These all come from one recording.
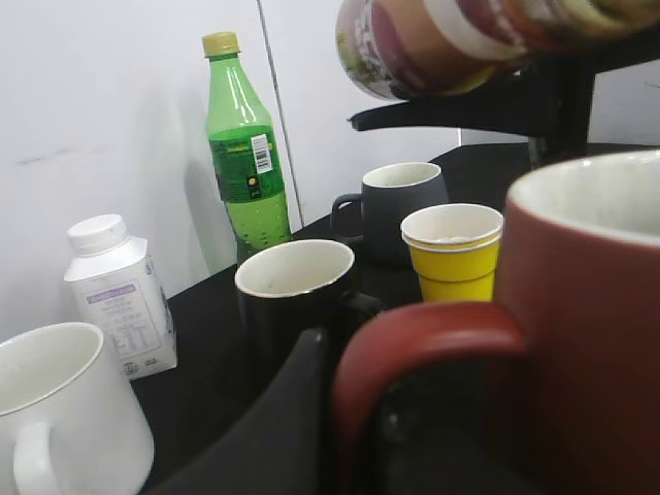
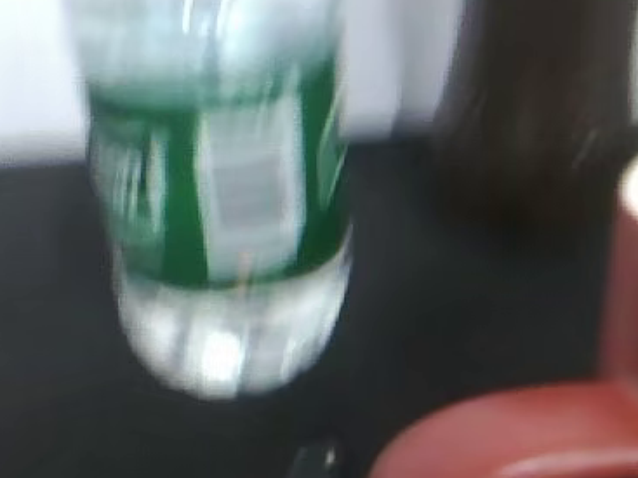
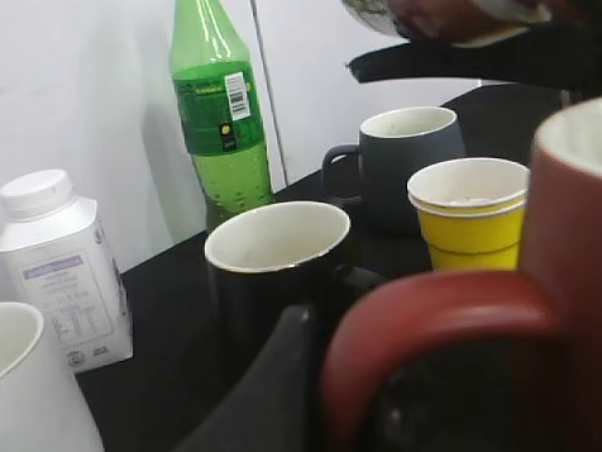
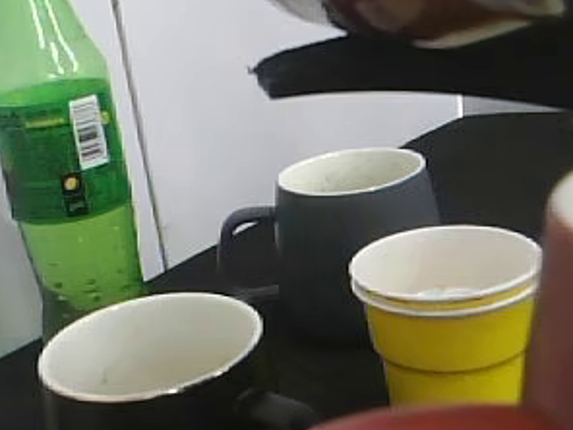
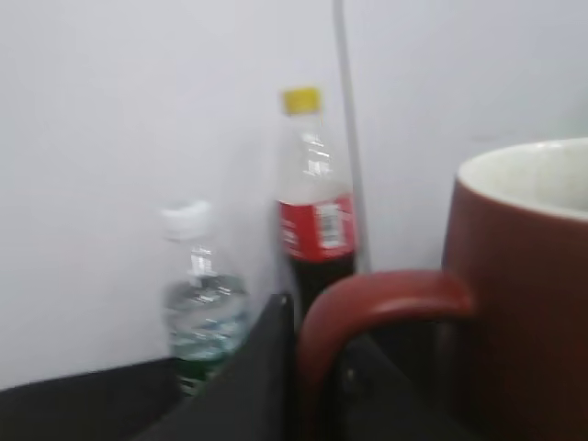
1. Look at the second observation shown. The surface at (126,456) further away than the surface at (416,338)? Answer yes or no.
no
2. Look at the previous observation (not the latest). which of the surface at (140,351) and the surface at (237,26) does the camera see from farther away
the surface at (237,26)
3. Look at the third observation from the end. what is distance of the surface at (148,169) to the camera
approximately 52.3 centimeters
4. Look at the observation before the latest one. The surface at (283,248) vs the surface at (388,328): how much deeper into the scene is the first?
approximately 14.1 centimeters
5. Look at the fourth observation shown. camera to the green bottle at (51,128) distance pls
approximately 44.1 centimeters
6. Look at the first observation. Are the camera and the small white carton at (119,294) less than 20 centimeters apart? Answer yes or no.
no
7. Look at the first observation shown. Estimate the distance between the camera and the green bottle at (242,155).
approximately 44.4 centimeters
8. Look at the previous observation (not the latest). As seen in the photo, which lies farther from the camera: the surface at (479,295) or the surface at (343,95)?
the surface at (343,95)
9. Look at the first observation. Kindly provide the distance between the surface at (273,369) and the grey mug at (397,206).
approximately 20.8 centimeters
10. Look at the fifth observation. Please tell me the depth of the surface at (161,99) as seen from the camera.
approximately 39.7 centimeters
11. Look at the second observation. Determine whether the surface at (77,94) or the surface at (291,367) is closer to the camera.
the surface at (291,367)
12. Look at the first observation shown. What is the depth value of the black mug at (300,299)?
approximately 30.0 centimeters
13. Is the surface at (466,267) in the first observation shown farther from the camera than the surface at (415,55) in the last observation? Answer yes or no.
no
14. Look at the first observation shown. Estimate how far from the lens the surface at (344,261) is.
approximately 33.6 centimeters
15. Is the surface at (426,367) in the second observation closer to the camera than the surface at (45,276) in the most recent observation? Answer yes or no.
yes
